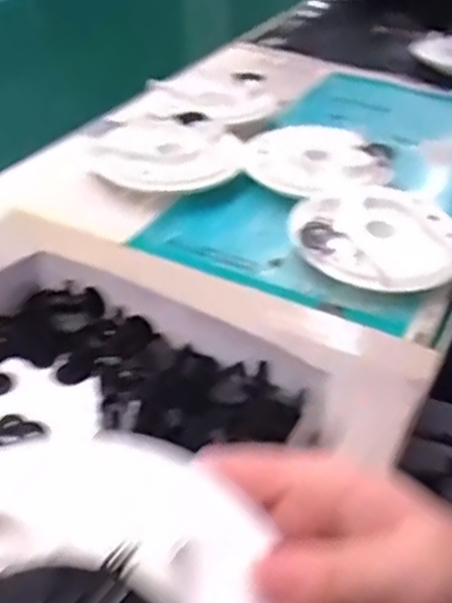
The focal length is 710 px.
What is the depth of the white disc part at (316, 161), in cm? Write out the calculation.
Opposite edges: (242, 161), (392, 162)
Real size ~ 12.7 cm
Size in pixels = sqrt((392 - 242)**2 + (162 - 161)**2) = 150 px
Depth = focal length * real size / size in pixels = 710 * 12.7 / 150 = 60.1 cm
